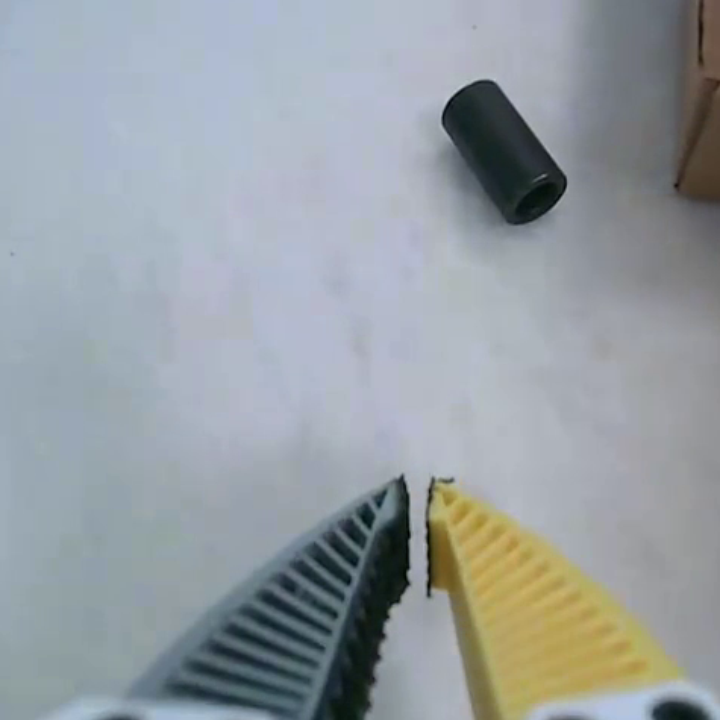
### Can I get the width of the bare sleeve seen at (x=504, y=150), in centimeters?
1.8 centimeters

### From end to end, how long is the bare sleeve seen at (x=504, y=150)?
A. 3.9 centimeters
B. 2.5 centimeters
A

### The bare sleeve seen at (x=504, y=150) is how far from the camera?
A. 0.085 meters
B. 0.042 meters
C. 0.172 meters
C

